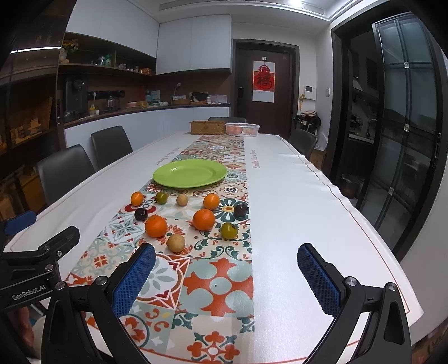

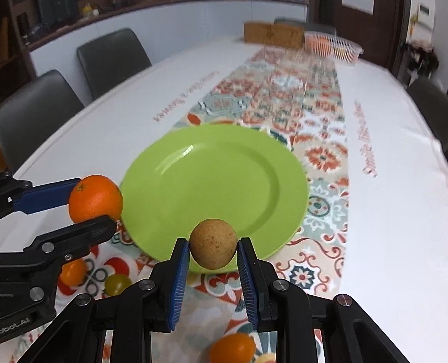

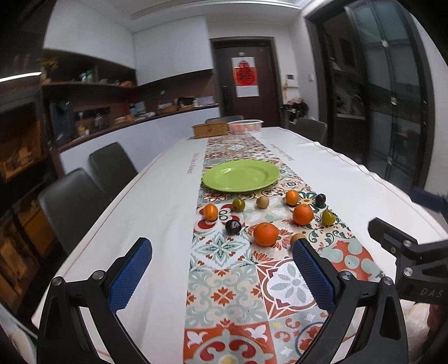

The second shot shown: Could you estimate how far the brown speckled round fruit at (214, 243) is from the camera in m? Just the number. 0.1
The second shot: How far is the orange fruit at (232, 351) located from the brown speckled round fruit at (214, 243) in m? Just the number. 0.1
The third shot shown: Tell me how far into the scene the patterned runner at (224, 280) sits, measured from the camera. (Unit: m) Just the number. 0.2
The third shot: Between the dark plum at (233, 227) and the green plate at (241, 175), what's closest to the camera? dark plum
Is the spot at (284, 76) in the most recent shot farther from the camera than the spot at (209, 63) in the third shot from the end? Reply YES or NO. YES
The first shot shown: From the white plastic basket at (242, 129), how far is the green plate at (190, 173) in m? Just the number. 0.8
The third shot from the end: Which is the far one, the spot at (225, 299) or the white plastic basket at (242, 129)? white plastic basket at (242, 129)
